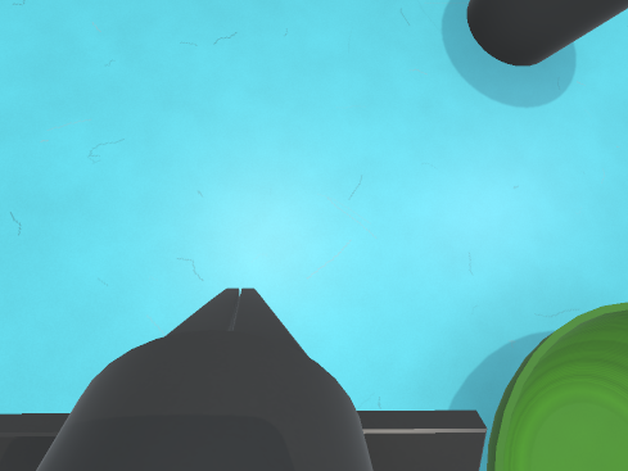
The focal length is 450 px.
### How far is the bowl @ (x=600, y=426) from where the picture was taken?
Maybe 21.9 cm.

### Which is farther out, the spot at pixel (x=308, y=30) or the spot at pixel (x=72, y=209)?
the spot at pixel (x=308, y=30)

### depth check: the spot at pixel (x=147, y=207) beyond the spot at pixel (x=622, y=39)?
no

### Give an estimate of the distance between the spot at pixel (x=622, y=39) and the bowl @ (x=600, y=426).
approx 22.8 cm

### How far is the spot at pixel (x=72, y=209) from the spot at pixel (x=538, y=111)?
Estimated: 25.0 cm.

